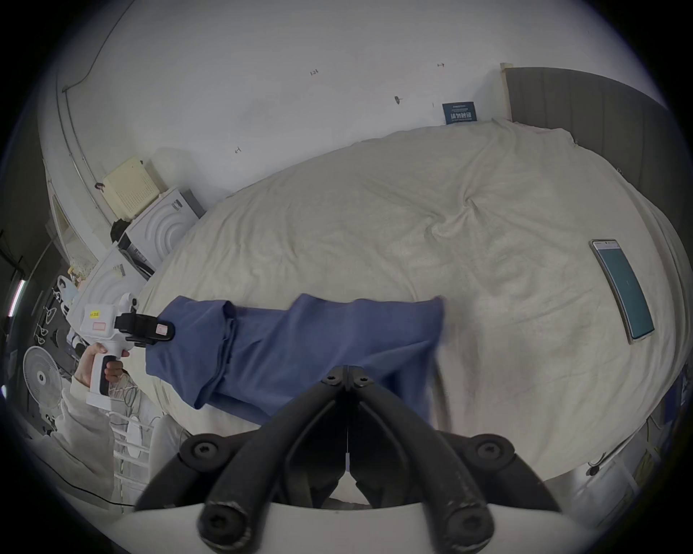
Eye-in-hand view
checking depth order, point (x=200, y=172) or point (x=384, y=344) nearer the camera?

Point (x=384, y=344)

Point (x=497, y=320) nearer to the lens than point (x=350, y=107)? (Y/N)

Y

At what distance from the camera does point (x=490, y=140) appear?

Around 0.424 m

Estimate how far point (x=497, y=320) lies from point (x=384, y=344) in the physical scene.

Around 0.121 m

